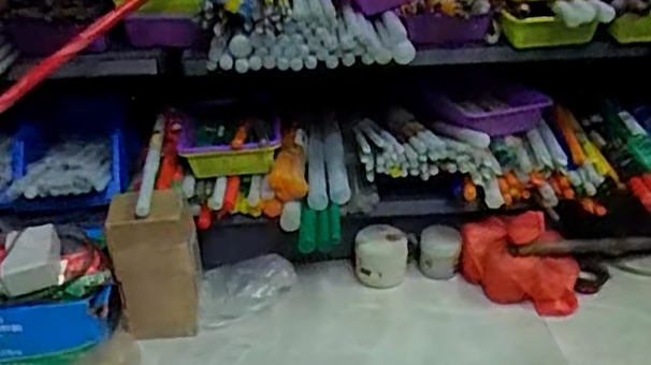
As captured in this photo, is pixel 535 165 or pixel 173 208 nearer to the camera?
pixel 173 208

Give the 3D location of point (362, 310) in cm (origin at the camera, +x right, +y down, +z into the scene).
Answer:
(6.9, 23.8, 128.8)

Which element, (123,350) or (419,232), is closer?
(123,350)

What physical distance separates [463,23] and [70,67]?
0.641m

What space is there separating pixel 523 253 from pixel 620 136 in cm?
30.3

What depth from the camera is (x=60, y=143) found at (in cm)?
128.6

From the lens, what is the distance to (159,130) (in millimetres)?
1360

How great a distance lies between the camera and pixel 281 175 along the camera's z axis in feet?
4.093

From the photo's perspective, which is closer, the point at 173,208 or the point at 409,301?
the point at 173,208

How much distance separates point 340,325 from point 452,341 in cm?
20.3

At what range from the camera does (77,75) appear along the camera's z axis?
3.765 ft

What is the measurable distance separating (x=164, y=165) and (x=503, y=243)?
2.114ft

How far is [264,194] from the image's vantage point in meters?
1.279

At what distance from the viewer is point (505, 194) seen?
127.1 cm

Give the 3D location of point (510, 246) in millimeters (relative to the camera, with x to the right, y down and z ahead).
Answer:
(332, 115, 1247)

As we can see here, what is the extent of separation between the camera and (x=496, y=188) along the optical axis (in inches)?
49.99

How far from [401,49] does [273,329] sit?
544mm

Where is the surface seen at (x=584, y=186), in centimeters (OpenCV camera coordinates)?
(46.3, 0.7, 124.2)

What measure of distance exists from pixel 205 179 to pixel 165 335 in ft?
0.970

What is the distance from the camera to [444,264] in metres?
1.337

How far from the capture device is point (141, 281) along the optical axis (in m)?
1.200
